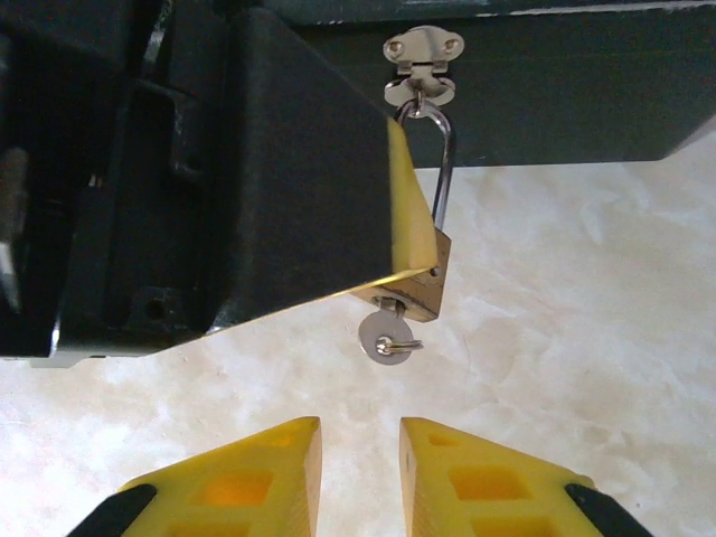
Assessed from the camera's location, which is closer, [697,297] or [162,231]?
[162,231]

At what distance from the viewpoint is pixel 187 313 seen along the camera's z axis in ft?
0.205

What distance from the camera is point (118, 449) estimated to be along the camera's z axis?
176mm

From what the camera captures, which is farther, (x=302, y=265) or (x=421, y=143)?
(x=421, y=143)

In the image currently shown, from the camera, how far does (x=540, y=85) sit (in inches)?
5.59

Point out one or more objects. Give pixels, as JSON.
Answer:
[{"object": "small brass padlock", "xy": [439, 269]}, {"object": "silver key", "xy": [382, 333]}]

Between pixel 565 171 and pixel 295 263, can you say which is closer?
pixel 295 263

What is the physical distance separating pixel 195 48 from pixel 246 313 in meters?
0.043

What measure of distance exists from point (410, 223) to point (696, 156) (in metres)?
0.184

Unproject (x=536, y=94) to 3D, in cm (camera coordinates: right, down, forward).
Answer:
(6.0, -6.0, 14.7)

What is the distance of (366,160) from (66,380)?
176 mm

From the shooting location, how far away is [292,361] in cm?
18.1

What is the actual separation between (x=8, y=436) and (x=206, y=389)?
3.32 inches

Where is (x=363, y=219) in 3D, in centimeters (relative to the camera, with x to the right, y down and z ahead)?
(0.1, -0.9, 7.7)

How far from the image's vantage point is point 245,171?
65 mm

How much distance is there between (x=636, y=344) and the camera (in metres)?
0.175

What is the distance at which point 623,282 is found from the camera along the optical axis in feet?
0.596

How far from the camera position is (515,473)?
2.71 inches
